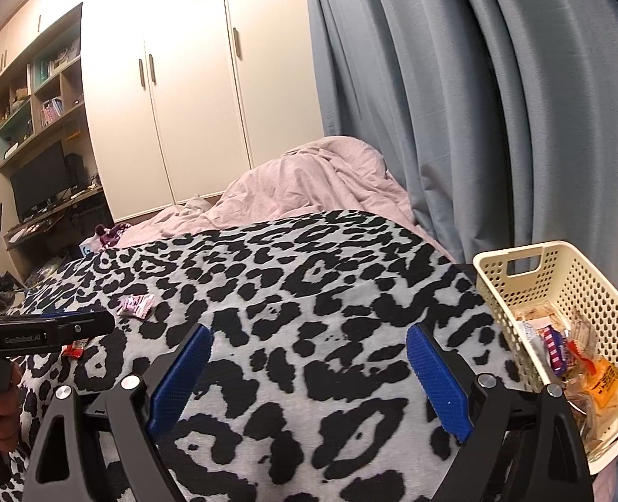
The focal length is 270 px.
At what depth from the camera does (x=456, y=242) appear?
1.817 ft

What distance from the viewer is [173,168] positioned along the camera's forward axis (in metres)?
1.212

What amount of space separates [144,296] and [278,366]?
165 millimetres

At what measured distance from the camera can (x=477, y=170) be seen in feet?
1.155

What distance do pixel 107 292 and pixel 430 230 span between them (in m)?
0.710

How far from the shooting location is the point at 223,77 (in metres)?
1.041

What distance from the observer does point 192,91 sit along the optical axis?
3.432ft

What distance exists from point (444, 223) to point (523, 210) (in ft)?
0.919

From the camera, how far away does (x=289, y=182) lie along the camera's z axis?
811 millimetres

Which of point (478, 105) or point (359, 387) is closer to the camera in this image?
point (359, 387)

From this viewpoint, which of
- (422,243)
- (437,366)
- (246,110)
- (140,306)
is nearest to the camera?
(437,366)

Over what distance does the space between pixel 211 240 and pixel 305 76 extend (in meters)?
1.111

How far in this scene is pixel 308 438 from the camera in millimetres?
120

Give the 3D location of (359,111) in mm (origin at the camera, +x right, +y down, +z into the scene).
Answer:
(237, -657, 1119)

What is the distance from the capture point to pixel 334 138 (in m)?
1.104

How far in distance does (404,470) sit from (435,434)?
0.026 metres

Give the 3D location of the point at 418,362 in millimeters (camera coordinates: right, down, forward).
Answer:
(45, 46, 97)

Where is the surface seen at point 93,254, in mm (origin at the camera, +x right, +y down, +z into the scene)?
(-413, 5, 389)

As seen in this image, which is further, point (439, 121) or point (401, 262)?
point (439, 121)

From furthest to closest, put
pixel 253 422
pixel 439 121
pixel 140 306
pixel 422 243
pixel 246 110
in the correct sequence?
1. pixel 246 110
2. pixel 439 121
3. pixel 422 243
4. pixel 140 306
5. pixel 253 422

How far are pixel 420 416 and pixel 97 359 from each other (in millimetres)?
263

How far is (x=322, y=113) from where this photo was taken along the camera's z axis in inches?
46.32

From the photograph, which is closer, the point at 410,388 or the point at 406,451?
the point at 406,451
